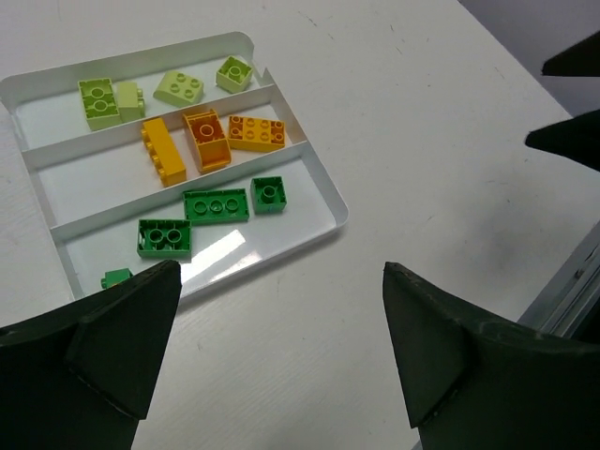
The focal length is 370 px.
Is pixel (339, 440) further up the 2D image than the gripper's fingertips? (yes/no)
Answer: No
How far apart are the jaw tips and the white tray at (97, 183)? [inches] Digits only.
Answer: 12
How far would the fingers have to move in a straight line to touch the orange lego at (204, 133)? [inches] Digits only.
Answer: 11
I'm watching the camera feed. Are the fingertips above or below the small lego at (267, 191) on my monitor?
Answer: Below
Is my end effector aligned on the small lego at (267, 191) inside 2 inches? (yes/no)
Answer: No
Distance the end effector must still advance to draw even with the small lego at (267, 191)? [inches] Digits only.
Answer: 8
